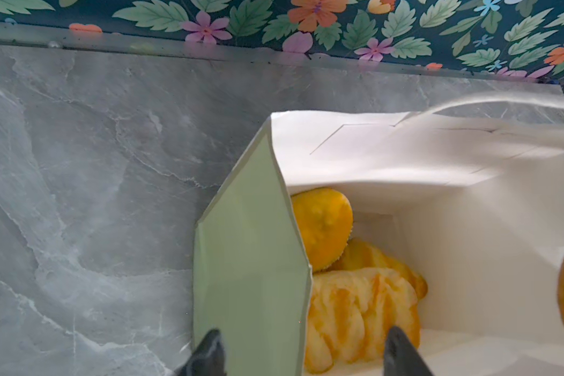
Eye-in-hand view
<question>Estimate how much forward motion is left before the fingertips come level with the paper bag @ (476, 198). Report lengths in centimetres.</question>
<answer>18.4</answer>
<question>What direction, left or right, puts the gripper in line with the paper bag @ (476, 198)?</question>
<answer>right</answer>
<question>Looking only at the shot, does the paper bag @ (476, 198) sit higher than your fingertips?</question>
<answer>yes</answer>
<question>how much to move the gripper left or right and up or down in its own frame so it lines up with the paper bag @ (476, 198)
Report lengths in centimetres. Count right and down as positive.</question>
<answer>14.3, 8.4</answer>
